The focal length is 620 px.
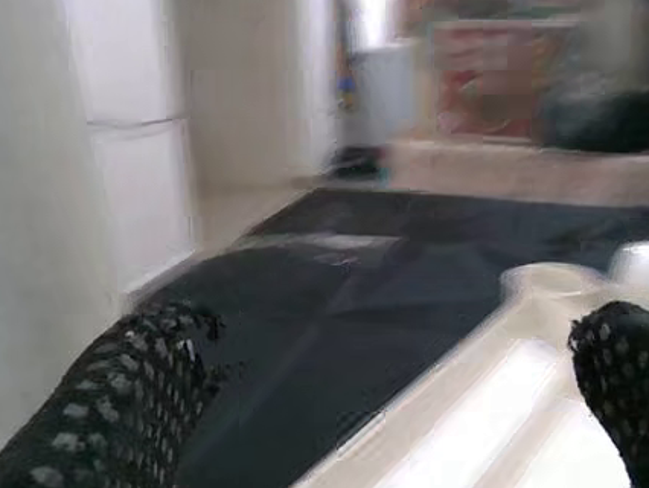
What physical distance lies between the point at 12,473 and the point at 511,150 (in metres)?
0.942

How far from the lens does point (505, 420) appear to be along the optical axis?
285mm

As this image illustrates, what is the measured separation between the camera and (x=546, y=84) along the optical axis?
901 millimetres

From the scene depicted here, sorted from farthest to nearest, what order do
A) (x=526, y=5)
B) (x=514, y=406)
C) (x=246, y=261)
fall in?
(x=526, y=5) > (x=246, y=261) > (x=514, y=406)

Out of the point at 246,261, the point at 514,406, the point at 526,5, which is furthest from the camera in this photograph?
the point at 526,5

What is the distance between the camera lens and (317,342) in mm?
408

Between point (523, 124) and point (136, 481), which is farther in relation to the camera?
point (523, 124)

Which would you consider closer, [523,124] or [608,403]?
[608,403]

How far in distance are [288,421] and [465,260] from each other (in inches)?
10.42

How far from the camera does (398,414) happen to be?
283 millimetres

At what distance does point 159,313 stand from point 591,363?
0.065 m

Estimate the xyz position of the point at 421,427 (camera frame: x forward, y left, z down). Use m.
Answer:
(0.286, -0.046, 0.087)

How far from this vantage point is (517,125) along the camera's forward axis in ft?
3.034

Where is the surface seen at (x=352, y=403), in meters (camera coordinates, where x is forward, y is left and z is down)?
(0.335, -0.016, 0.088)

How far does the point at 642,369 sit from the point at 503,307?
1.198ft

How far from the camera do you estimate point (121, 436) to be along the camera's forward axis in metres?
0.068

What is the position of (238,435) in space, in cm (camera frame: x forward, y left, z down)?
(31.5, 4.4, 9.9)

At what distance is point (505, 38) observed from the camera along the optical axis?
907mm

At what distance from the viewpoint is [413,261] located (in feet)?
1.756

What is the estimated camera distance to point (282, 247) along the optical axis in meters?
0.588

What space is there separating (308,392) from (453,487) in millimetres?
117

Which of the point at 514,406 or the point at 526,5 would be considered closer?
the point at 514,406

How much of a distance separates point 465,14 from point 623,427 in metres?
0.927
